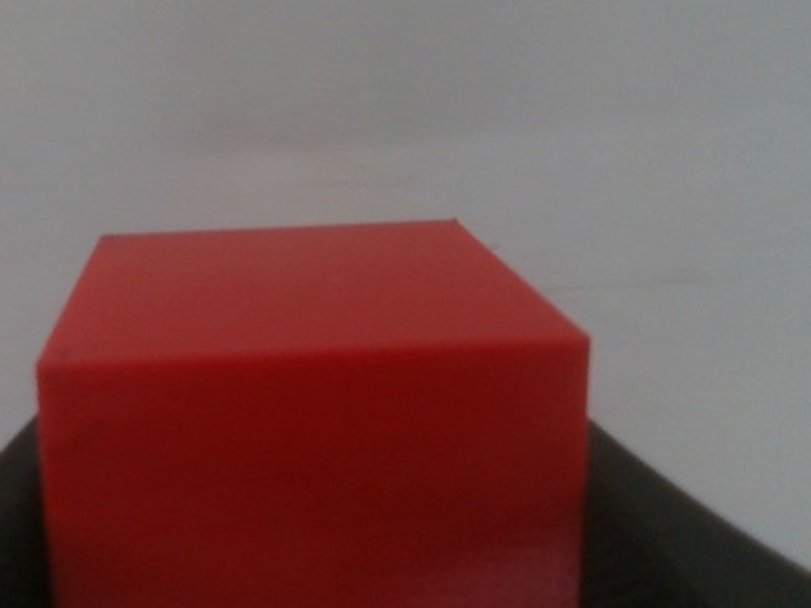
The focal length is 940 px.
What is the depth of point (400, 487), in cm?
9.8
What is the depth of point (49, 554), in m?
0.093
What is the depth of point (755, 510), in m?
0.204
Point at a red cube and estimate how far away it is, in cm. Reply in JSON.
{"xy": [316, 421], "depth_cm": 9.7}
